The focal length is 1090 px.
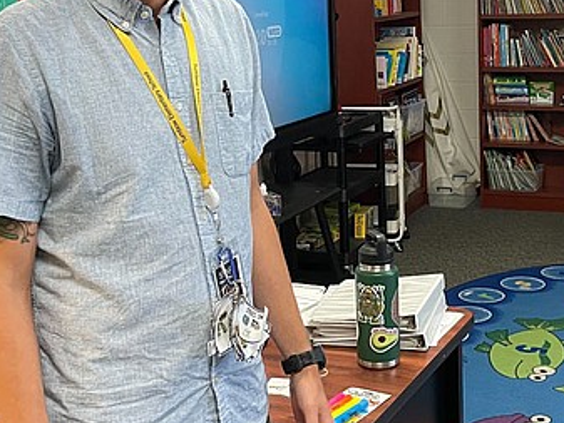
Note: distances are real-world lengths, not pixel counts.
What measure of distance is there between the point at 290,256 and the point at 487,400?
1369 mm

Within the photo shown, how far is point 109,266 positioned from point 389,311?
905mm

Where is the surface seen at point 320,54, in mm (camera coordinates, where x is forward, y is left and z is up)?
(4647, -165, 672)

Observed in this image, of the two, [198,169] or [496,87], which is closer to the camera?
[198,169]

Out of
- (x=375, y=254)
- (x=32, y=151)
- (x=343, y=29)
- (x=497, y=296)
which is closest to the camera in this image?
(x=32, y=151)

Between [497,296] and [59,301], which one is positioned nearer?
[59,301]

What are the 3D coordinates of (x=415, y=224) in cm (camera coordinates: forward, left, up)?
(652, -80, -8)

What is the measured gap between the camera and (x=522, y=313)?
4787mm

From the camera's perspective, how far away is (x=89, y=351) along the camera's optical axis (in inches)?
54.6

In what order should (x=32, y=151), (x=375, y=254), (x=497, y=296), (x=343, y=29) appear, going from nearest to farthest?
(x=32, y=151), (x=375, y=254), (x=497, y=296), (x=343, y=29)

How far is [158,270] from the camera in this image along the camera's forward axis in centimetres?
141

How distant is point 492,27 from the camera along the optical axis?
6657mm

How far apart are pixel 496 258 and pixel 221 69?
4.35m

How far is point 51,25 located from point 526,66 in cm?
555

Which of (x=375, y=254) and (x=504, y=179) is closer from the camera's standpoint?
(x=375, y=254)

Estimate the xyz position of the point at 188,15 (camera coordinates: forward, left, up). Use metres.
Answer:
(1.55, 0.13, 0.28)

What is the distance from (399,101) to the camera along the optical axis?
21.4 ft

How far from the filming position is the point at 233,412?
4.93ft

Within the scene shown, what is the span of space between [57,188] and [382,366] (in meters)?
0.99

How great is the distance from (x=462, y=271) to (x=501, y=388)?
5.11 feet

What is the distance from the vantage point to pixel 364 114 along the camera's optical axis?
5700mm

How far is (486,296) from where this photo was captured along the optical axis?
5054 mm

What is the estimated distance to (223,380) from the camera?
4.88 ft
